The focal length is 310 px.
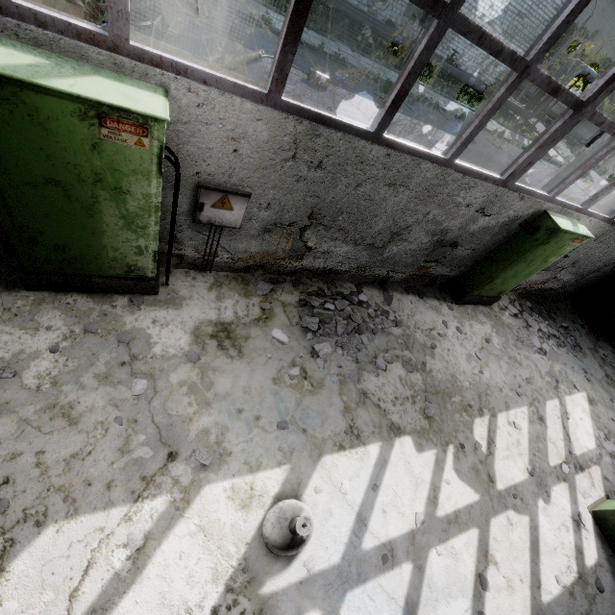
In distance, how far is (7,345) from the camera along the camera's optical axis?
3.30 m

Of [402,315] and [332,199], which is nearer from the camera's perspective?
[332,199]

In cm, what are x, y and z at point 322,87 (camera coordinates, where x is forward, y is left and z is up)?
(1200, -58, 857)

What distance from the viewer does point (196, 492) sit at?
10.7ft

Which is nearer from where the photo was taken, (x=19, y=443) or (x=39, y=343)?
(x=19, y=443)

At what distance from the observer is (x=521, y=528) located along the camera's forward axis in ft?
15.4

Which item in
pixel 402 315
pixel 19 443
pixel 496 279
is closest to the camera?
pixel 19 443

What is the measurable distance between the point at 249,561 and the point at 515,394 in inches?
234

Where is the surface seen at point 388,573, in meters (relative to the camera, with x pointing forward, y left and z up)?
(3.60, -0.95, -3.11)

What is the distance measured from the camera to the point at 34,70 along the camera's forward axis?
2146mm

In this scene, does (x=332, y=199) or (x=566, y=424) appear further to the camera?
(x=566, y=424)

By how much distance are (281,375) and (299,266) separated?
77.4 inches

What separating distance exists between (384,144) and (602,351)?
33.4 ft

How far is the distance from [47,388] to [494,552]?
6.01 meters

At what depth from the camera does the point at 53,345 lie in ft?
11.4

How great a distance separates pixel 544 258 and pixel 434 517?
5.56 m

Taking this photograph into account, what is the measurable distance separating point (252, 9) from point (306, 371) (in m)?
17.6

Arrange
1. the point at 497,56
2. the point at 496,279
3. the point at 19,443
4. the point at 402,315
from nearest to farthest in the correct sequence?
1. the point at 19,443
2. the point at 497,56
3. the point at 402,315
4. the point at 496,279

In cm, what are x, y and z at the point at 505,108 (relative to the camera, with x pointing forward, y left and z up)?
(2747, -1773, 1781)

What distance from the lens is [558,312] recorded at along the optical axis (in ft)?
31.0

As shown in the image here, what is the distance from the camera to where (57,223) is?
10.0 ft

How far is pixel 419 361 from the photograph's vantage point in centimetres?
575

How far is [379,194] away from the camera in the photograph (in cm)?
442
